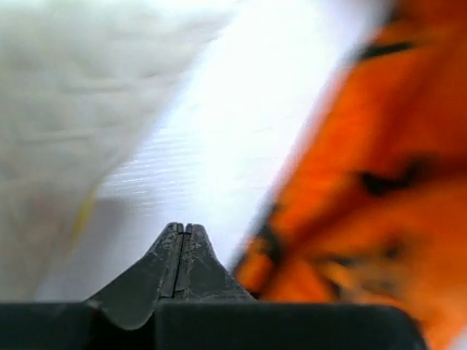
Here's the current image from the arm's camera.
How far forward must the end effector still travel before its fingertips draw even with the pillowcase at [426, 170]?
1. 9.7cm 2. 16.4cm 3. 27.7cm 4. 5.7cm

4

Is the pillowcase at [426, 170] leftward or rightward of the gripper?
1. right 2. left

1

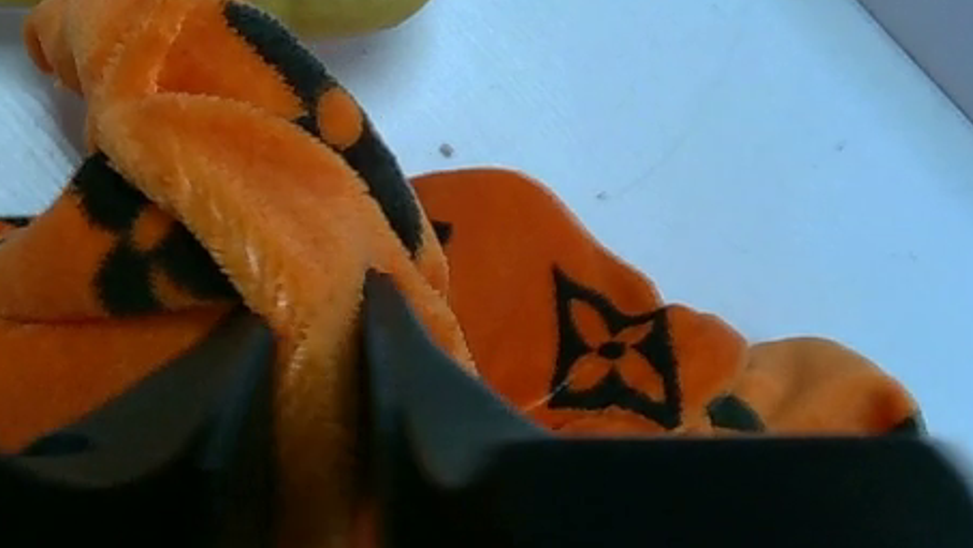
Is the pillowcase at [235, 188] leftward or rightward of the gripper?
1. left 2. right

1

